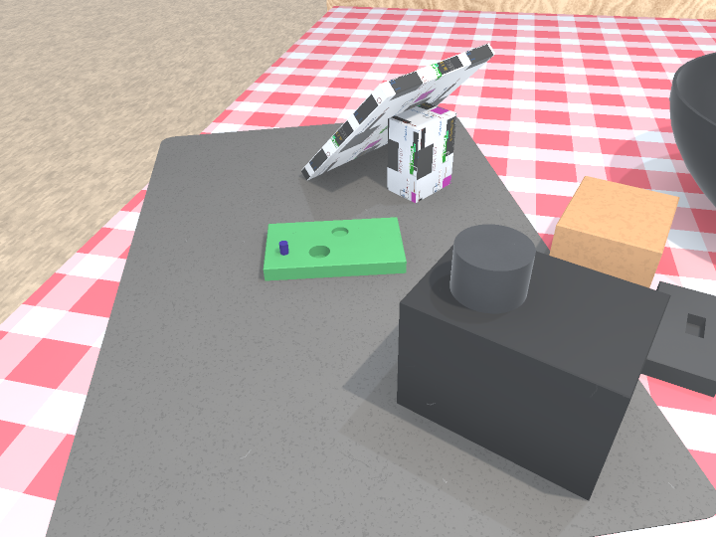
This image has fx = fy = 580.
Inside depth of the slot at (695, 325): 0.3in
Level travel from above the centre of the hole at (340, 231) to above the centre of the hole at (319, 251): 1.0in
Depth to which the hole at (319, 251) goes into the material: 0.3in
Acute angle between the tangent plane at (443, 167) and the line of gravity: 0°
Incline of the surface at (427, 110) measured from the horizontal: 0°
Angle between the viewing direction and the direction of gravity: 52°
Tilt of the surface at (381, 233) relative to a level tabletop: 0°
